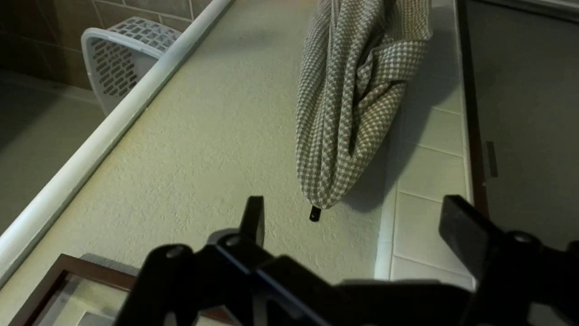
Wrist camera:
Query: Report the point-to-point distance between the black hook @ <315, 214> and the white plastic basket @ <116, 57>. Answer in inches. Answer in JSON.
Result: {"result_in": 51.5}
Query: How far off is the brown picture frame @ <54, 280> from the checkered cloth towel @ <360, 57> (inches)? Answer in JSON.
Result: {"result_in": 19.7}
